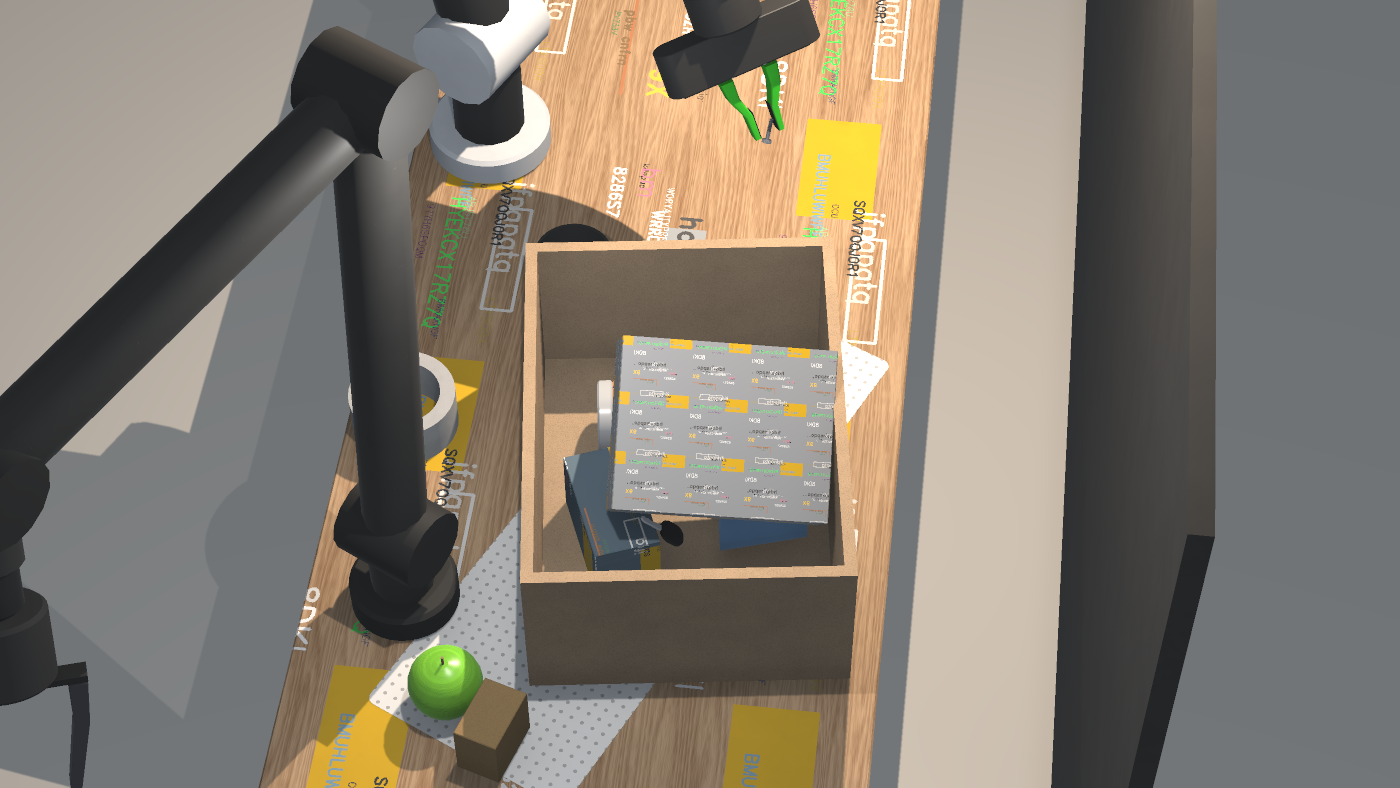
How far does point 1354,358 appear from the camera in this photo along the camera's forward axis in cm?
372.3

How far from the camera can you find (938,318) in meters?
3.77

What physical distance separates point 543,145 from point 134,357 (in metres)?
0.96

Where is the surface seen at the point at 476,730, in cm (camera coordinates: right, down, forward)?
(-20.1, 30.3, 252.9)

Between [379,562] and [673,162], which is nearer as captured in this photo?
[379,562]

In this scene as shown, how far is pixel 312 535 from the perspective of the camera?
354.9 centimetres

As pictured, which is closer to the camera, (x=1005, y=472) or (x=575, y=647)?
(x=575, y=647)

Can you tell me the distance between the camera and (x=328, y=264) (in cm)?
382.7

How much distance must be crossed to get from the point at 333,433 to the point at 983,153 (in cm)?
100.3

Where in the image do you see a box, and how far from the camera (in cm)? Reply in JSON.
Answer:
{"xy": [491, 730], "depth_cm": 252.9}

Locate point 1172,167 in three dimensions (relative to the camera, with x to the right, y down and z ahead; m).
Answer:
(0.411, -0.197, 2.448)

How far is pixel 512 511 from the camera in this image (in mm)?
2752

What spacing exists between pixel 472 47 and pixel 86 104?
132.1cm

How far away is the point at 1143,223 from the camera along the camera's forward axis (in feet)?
8.89

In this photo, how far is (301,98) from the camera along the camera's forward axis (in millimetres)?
2178

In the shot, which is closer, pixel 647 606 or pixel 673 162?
pixel 647 606

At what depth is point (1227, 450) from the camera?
3630 mm

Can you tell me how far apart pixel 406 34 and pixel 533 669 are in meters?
1.71
